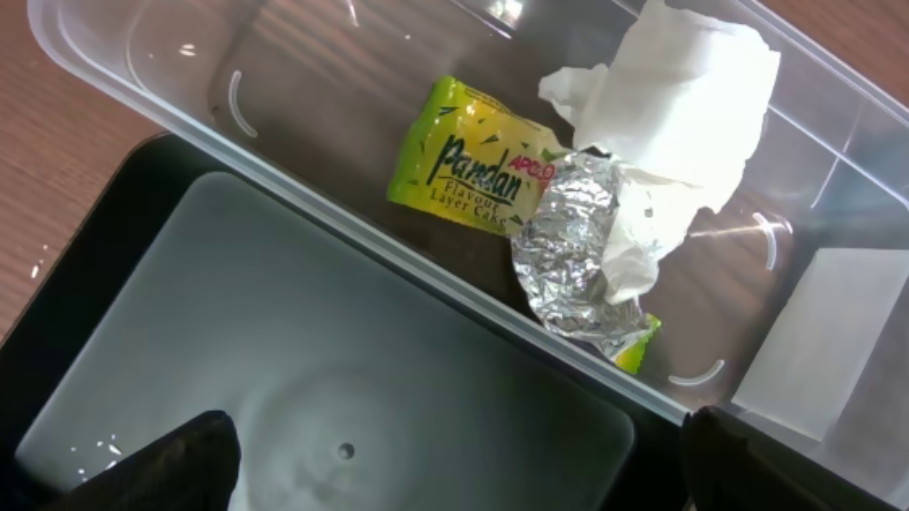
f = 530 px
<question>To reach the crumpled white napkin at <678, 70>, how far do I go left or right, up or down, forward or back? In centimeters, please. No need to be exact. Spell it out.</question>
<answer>Eight centimetres right; five centimetres up; twelve centimetres forward.</answer>
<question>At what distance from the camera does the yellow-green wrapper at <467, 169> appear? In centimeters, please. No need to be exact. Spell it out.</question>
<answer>Twenty-two centimetres.</answer>
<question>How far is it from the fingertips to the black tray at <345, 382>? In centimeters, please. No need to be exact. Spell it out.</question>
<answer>Sixteen centimetres.</answer>
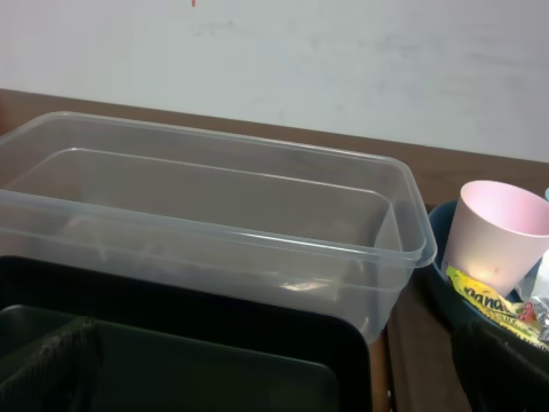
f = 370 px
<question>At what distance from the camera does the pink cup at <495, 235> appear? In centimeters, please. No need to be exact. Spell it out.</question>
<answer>Twenty-six centimetres.</answer>
